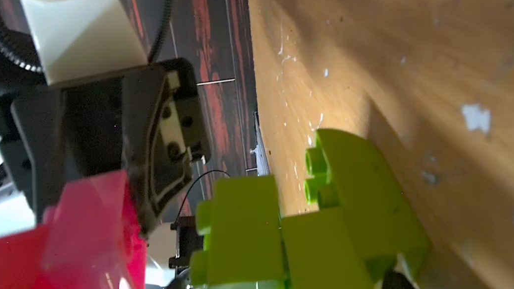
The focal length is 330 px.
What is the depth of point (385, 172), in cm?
10.2
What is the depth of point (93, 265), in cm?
9.1
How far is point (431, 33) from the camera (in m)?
0.07
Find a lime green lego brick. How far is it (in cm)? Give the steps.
Location: (361, 187)
Edge pixels: (323, 129), (395, 260)
Size in pixels = √((395 - 323)² + (260 - 129)²) = 149 px
Actual size ≈ 4.4 cm
Distance = focal length · actual size / size in pixels = 330 · 4.4 / 149 = 9.7 cm
